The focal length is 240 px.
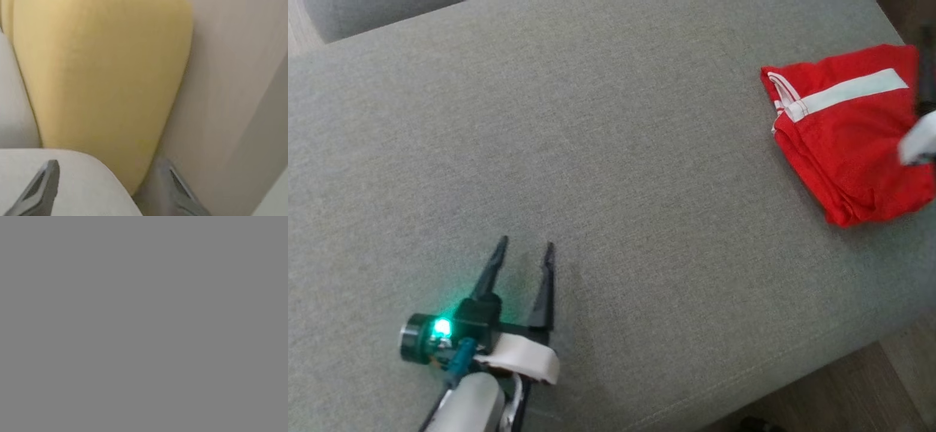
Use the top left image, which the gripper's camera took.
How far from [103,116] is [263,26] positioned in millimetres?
340

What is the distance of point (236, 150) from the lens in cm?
52.9

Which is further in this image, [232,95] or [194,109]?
[194,109]

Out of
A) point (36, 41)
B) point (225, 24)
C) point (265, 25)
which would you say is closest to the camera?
point (265, 25)

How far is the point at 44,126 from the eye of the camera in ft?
1.85

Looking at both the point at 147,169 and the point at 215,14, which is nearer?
the point at 215,14

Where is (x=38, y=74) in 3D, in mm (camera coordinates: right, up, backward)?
(-278, 91, -631)

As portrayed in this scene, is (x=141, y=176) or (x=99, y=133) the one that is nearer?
(x=99, y=133)

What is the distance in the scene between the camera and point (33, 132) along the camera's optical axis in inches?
21.80

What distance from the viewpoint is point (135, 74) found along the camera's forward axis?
1.758ft

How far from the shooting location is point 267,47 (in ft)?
1.58

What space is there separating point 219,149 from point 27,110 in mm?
471

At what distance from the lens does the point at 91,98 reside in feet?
1.68

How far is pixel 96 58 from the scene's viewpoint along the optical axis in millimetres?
483

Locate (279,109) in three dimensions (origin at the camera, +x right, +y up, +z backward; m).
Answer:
(0.265, -0.006, -0.530)

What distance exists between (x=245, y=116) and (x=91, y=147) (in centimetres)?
33.0

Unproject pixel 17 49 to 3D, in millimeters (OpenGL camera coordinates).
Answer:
(-585, 274, -1100)

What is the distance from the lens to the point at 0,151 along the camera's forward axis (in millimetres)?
373

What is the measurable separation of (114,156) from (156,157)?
0.517ft

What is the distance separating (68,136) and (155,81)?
9.12 inches

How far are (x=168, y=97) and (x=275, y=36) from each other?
23.4 cm

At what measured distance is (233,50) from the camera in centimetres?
53.7

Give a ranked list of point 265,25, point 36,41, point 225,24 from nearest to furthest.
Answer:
point 265,25
point 225,24
point 36,41
